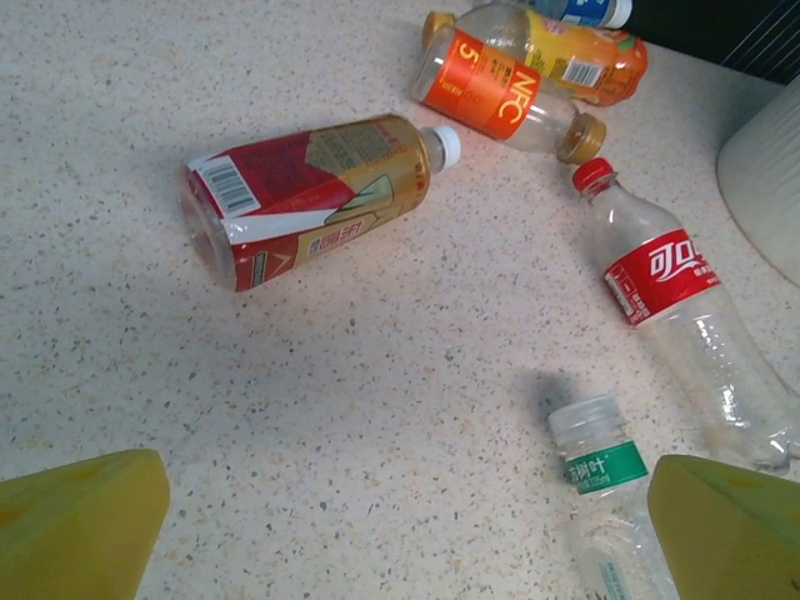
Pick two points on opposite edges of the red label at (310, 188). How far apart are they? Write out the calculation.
Physical size ≈ 6.7 cm
Opposite edges: (287, 136), (337, 246)
Apparent size = √((337 − 287)² + (246 − 136)²) = 121 px
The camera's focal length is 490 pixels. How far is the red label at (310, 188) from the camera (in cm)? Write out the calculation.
Distance from the camera = focal length × physical size / apparent size = 490 × 6.7 / 121 = 27.1 cm
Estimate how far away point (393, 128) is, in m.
0.293
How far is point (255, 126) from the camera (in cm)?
34.5
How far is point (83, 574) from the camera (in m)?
0.072
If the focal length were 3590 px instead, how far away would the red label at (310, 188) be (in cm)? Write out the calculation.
Distance from the camera = focal length × physical size / apparent size = 3590 × 6.7 / 121 = 198.8 cm
